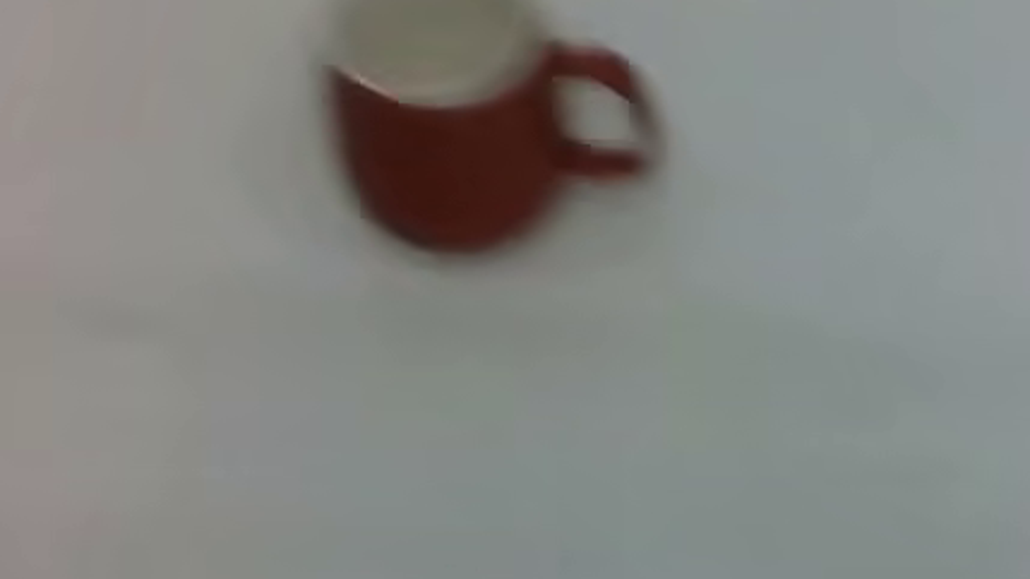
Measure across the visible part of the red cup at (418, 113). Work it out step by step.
Physical size ~ 8.5 cm
Edges: (342, 153), (555, 43)
Apparent size = sqrt((555 - 342)**2 + (153 - 43)**2) = 240 px
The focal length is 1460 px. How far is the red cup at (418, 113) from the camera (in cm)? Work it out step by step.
Depth = focal length * physical size / apparent size = 1460 * 8.5 / 240 = 51.7 cm
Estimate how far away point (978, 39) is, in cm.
59.0
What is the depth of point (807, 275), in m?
0.534
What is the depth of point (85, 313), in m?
0.520
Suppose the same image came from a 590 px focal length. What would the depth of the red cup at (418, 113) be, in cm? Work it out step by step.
Depth = focal length * physical size / apparent size = 590 * 8.5 / 240 = 20.9 cm
